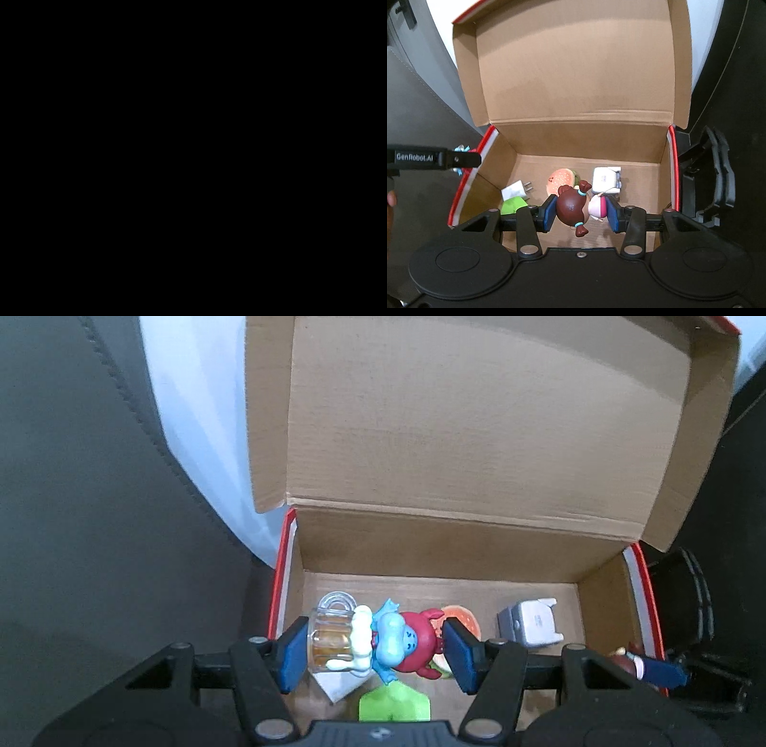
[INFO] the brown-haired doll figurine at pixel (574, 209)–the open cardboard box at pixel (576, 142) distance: 17.4 centimeters
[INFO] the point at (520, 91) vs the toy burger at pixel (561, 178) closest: the point at (520, 91)
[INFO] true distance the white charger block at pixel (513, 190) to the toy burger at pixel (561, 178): 9.6 centimeters
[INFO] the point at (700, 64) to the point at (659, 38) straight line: 9.0 centimeters
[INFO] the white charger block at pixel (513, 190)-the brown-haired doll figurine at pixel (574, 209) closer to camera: the brown-haired doll figurine
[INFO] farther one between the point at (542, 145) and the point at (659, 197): the point at (542, 145)
